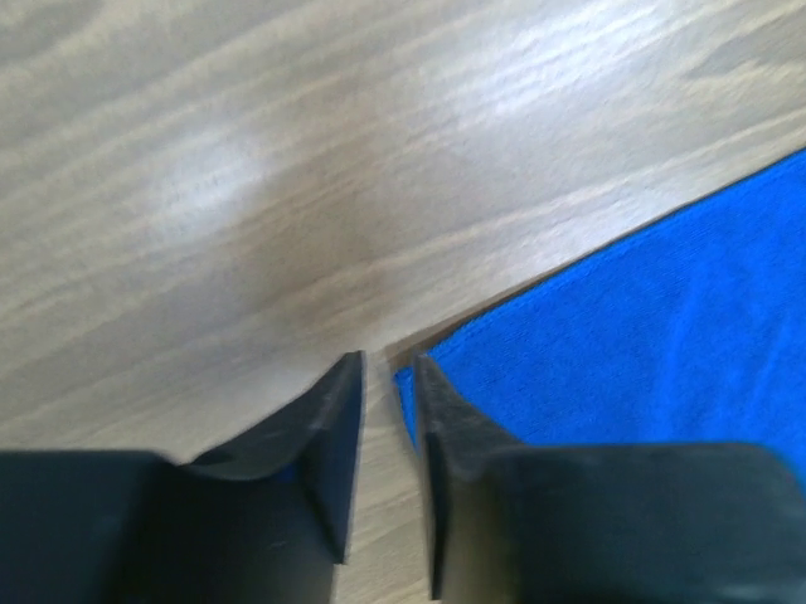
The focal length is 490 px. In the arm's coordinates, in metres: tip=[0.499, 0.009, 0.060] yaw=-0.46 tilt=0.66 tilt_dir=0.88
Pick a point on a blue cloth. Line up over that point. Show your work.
Blue cloth: pixel (668, 339)
Spot straight below the gripper: (373, 326)
Offset right in the image: about 0.130 m
Offset up in the image: about -0.015 m
Image right, in the arm's axes = (cos(yaw), sin(yaw)) = (cos(-0.46), sin(-0.46)) = (0.896, -0.444)
Image up, in the arm's axes = (-sin(yaw), cos(yaw)) = (0.444, 0.896)
Move = offset right * image right + offset up * image up = 0.130 * (0.896, -0.444) + (-0.015) * (0.444, 0.896) = (0.110, -0.071) m
Goal = tip + move = (0.499, 0.009) + (0.110, -0.071) = (0.609, -0.062) m
Distance to move = sqrt(0.110^2 + (-0.071)^2) = 0.131 m
Lined up already (within 0.02 m)? 0.131 >= 0.02, so no
